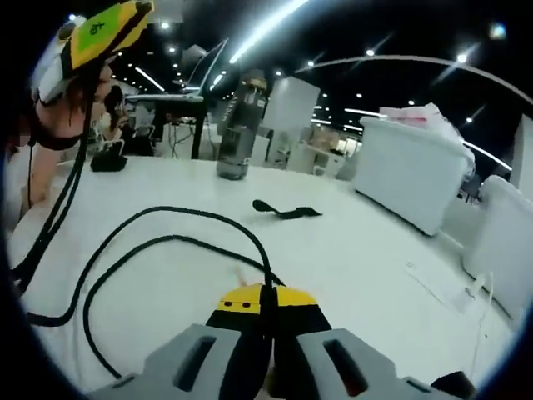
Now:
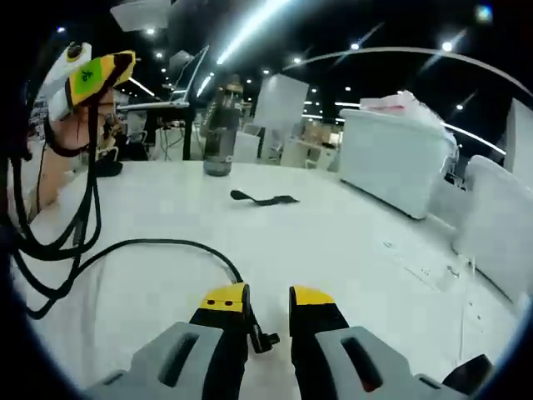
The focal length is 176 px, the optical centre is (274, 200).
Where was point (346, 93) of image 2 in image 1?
[356, 100]
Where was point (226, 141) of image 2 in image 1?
[246, 141]
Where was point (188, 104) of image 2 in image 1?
[202, 99]
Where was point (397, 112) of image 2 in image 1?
[419, 125]
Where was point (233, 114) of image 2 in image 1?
[255, 112]
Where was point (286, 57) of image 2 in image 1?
[299, 60]
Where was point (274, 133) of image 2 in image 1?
[282, 136]
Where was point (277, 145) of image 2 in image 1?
[285, 148]
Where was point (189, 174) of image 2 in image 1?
[200, 175]
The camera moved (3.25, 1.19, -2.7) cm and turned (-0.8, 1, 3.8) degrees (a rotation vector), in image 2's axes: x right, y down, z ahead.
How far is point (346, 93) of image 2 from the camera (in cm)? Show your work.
Same point in image 1: (356, 100)
Lens distortion: too large to triangulate
Depth by eye ≈ 416.1 cm
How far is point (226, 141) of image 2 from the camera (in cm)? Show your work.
Same point in image 1: (246, 141)
Lens distortion: small
Corrected for the turn = (246, 141) rotated by (0.8, -1, -3.8) degrees = (239, 140)
Disparity in x = 239 - 226 = 13 px
Pixels from centre = 239 - 274 = -35 px
Depth = (focal length · move right - pixels from centre · move ahead) / disparity = (176 · 3.25 - (-35) · (-2.7)) / 13 = (572 - 94.5) / 13 = 477.5 / 13 = 36.7 cm
